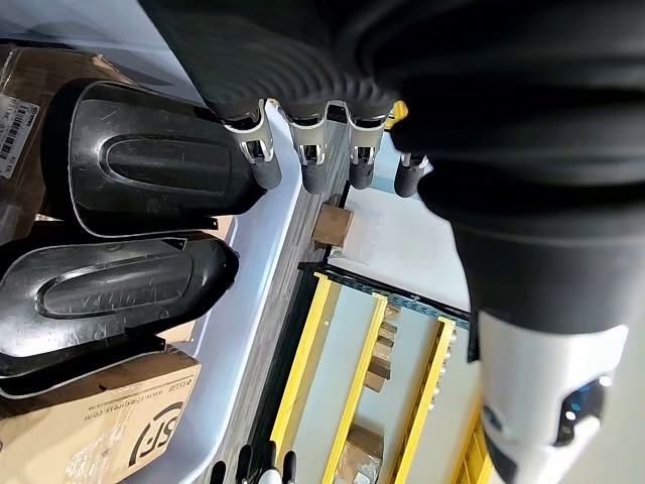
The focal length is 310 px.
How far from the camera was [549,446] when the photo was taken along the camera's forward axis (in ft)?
0.217

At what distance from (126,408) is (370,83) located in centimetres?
40.1

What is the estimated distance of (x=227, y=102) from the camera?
0.326 ft

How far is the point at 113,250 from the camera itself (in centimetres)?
32.2

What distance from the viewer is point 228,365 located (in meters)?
0.462

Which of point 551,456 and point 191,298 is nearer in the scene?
point 551,456

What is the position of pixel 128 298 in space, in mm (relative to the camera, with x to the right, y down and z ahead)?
(-225, 43, 352)

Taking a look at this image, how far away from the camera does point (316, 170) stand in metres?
0.168

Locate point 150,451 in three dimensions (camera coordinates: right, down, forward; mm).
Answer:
(-225, 240, 397)

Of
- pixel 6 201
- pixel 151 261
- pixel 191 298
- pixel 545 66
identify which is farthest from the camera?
pixel 191 298

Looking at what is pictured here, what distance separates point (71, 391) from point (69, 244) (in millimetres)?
134

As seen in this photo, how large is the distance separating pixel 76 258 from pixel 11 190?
0.273 ft

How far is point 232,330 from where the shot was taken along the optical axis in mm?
469

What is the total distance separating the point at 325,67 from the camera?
0.247 ft

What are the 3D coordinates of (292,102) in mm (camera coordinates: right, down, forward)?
(-11, -48, 96)

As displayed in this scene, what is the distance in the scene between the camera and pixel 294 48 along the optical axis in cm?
7.0

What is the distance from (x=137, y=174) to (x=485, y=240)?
371 millimetres

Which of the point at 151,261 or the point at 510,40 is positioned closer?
the point at 510,40

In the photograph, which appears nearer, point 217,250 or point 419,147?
point 419,147

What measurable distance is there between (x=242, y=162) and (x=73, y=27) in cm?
21.5

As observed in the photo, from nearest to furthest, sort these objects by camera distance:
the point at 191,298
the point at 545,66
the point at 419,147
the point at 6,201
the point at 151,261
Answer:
the point at 545,66, the point at 419,147, the point at 6,201, the point at 151,261, the point at 191,298

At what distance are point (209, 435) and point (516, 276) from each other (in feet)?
1.644

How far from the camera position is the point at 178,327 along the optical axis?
0.433 meters
